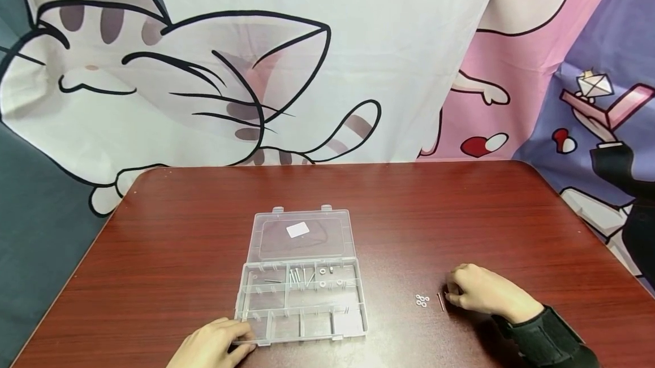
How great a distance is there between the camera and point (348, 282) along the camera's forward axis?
1.513ft

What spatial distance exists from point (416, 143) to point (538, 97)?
25.9 centimetres

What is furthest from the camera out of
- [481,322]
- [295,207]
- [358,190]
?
[358,190]

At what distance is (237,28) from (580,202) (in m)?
0.784

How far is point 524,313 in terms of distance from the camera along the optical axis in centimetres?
33.3

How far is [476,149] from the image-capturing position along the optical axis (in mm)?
683

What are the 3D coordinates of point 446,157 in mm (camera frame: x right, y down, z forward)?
(317, -76, 709)

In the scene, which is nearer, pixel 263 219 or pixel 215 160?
pixel 263 219

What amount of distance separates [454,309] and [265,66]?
568 millimetres

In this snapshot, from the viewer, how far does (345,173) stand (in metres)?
0.708

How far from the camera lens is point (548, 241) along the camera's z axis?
0.528 metres

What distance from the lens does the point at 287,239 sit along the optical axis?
528 mm

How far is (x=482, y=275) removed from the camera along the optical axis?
38.2cm

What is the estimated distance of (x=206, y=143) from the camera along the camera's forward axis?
0.627 metres

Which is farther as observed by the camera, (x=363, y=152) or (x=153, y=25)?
(x=363, y=152)

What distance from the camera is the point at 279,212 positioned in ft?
1.875

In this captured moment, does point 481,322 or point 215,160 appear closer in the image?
point 481,322

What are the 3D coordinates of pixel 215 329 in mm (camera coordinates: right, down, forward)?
(-138, 199, 333)

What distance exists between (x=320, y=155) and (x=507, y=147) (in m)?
0.479

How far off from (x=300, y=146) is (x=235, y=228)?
0.835ft

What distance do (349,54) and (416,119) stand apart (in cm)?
22.0

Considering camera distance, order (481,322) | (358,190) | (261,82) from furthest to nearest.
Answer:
(358,190) → (261,82) → (481,322)

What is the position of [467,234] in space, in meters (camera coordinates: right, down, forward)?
(0.288, 0.116, 0.542)
